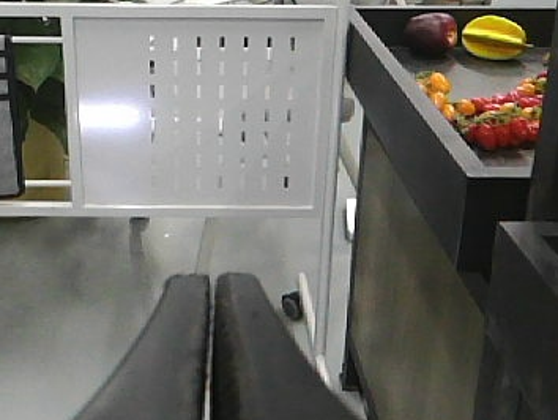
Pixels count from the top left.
Question: what depth is the spot at column 491, row 62 at
A rough figure will do.
Answer: 1.3 m

Question: Depth of the spot at column 497, row 33 from the viewer? A rough figure will do.
Answer: 1.3 m

Question: Distance between the spot at column 491, row 62 and the spot at column 300, row 285 please
A rough figure will do.
Answer: 0.7 m

